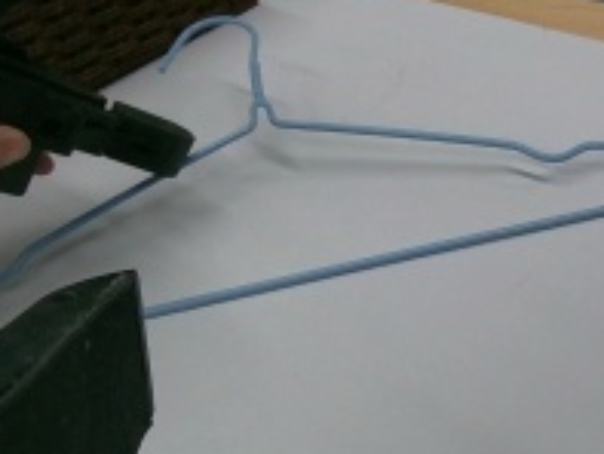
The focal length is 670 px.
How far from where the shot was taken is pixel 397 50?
450mm

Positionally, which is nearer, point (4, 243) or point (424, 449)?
point (424, 449)

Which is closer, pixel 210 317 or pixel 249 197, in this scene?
pixel 210 317

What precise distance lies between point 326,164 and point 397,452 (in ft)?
0.59

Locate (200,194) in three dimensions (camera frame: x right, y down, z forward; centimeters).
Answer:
(-5.2, -1.7, 36.6)

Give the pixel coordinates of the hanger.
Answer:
(464, 203)

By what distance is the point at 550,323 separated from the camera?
255mm

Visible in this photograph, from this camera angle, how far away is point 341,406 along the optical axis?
0.25m

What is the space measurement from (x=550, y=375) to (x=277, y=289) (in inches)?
4.86

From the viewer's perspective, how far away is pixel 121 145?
0.32 m

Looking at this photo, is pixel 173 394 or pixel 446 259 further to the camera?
pixel 446 259

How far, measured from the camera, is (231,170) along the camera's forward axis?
37.8 centimetres

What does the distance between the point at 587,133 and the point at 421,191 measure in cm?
9.8

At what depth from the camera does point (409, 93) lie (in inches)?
15.94

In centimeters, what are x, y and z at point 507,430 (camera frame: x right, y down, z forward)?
(7.2, 7.2, 22.4)

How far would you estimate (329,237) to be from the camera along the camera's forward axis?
31.9cm

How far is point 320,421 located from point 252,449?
0.085 feet

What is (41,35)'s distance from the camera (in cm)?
43.8
